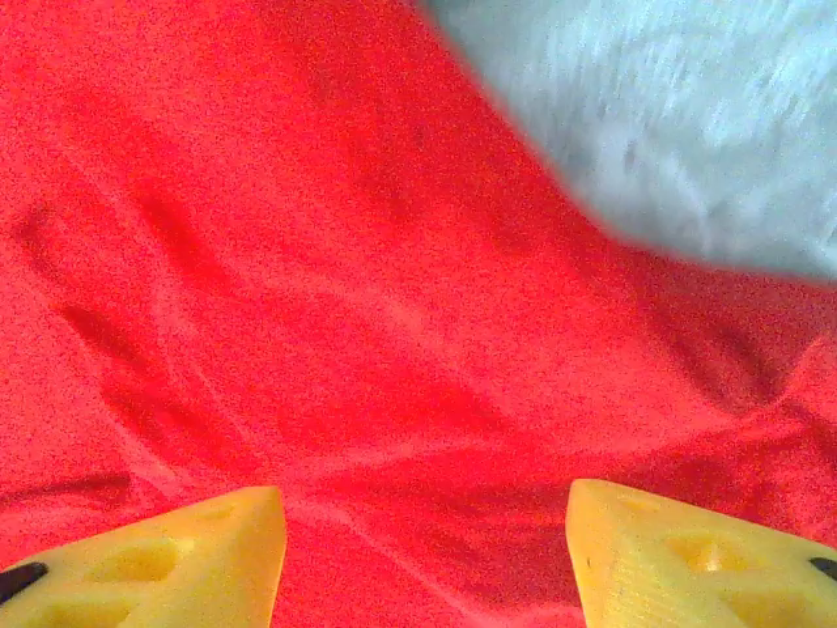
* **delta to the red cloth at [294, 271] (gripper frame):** 3.9 cm left; 1.7 cm up; 7.8 cm forward
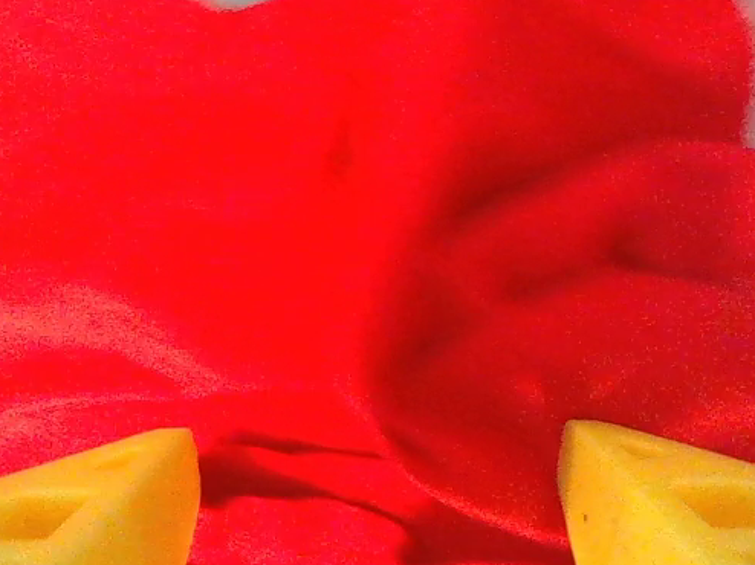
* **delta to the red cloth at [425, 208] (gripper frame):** 1.1 cm right; 1.8 cm up; 5.5 cm forward
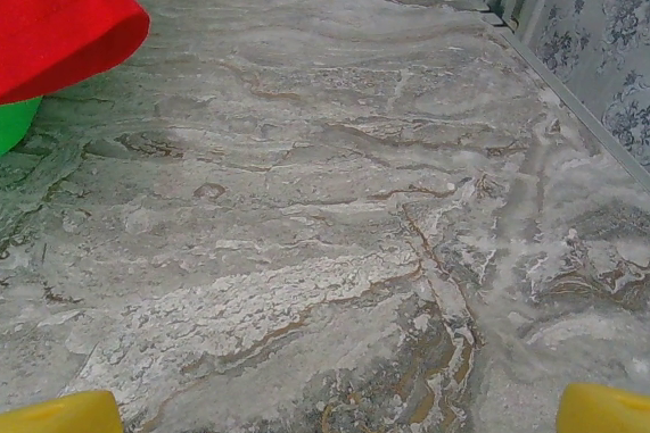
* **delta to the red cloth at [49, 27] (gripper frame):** 10.3 cm left; 7.4 cm up; 10.6 cm forward
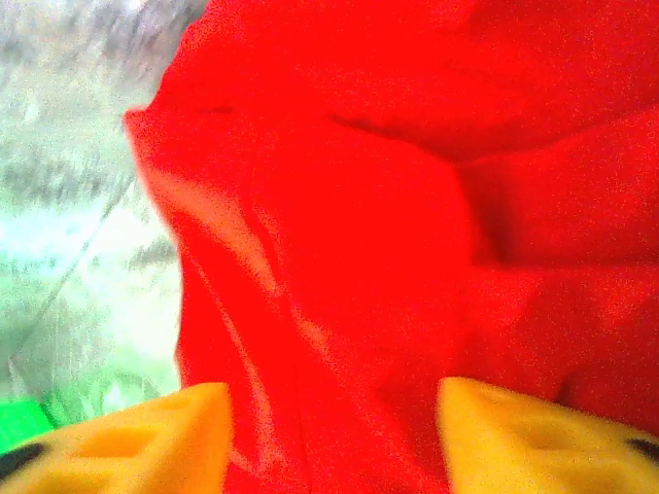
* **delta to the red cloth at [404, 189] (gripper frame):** 1.7 cm right; 4.3 cm up; 2.4 cm forward
